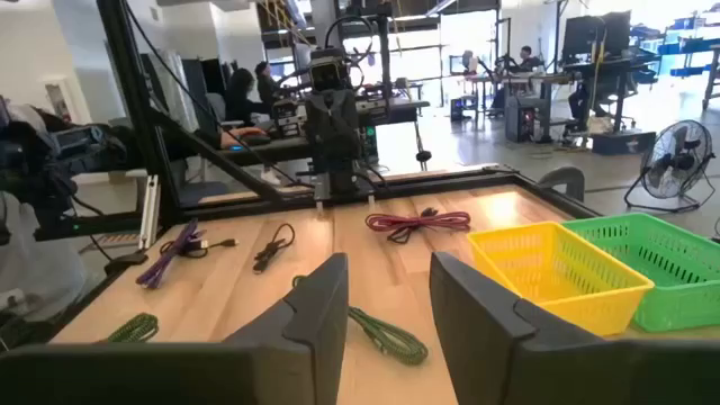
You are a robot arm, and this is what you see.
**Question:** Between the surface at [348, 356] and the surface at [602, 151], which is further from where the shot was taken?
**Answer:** surface at [602, 151]

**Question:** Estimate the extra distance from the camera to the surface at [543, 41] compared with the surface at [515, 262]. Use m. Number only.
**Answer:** 3.77

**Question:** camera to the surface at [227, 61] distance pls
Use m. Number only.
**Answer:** 3.92

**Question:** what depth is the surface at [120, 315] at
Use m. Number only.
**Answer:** 0.45

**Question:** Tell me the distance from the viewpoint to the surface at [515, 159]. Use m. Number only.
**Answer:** 3.88

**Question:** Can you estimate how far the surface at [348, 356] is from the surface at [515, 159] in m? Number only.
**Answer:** 3.97

